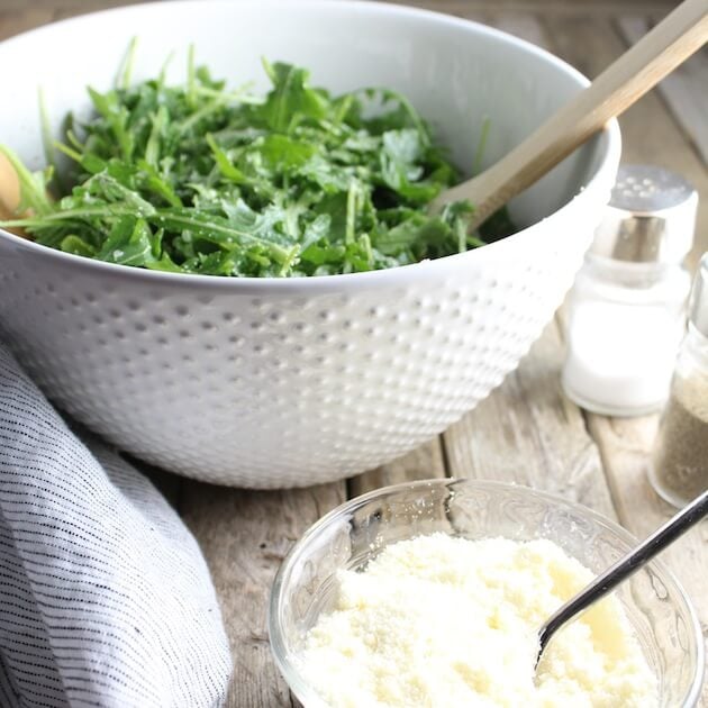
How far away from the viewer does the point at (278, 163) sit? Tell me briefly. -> The distance between the lens and the point at (278, 163) is 23.6in.
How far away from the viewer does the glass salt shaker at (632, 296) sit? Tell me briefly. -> The distance between the lens and the glass salt shaker at (632, 296) is 24.9in.
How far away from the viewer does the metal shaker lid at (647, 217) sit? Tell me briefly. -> The distance between the lens and the metal shaker lid at (647, 217) is 24.1in.
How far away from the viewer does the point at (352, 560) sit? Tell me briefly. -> The distance between the lens and the point at (352, 560) is 21.2in.
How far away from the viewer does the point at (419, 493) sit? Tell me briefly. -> The distance between the lens and the point at (419, 493) is 21.6in.
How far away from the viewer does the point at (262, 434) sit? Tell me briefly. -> The distance between the lens and the point at (262, 434) is 21.3in.
